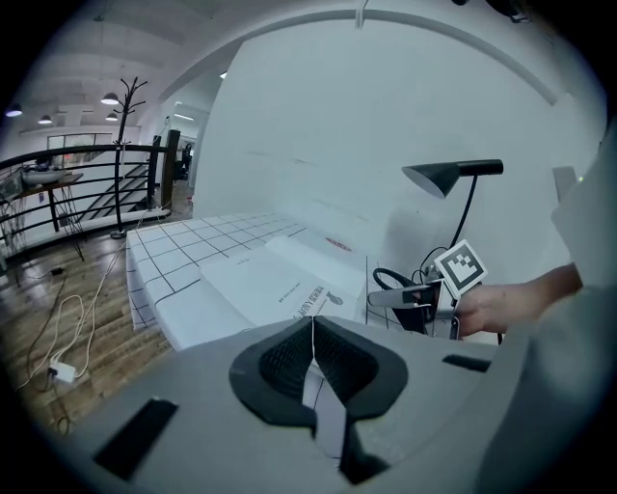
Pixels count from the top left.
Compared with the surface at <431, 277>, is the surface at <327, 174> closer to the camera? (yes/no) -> No
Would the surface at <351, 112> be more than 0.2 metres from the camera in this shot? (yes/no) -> Yes
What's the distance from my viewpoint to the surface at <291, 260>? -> 0.37 metres
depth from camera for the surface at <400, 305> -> 0.21 metres
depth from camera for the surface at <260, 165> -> 0.75 metres
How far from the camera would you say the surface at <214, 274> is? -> 0.24 metres
